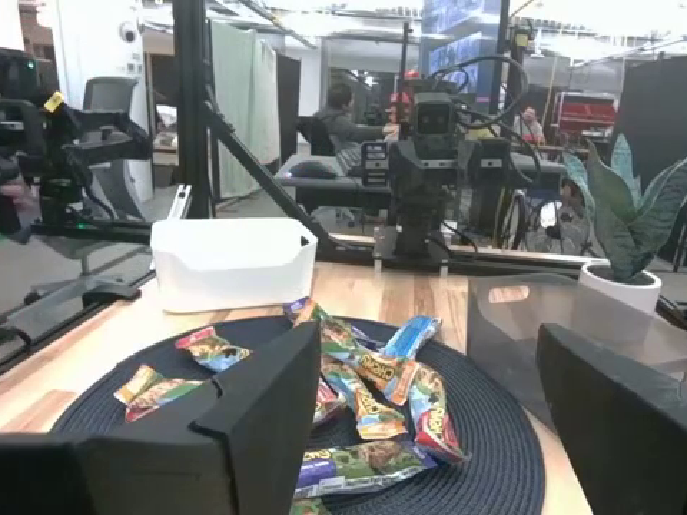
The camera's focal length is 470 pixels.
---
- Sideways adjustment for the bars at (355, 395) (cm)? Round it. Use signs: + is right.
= -4
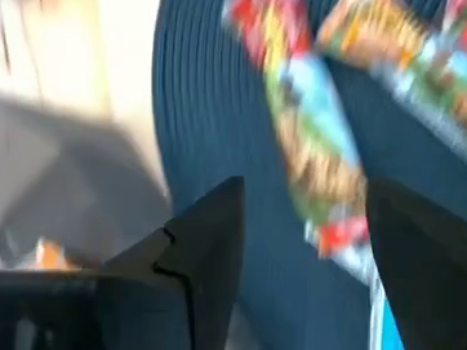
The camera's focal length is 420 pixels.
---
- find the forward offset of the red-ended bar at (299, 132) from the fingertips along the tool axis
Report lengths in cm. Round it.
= 7
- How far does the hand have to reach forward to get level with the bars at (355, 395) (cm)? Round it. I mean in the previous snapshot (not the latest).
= 22
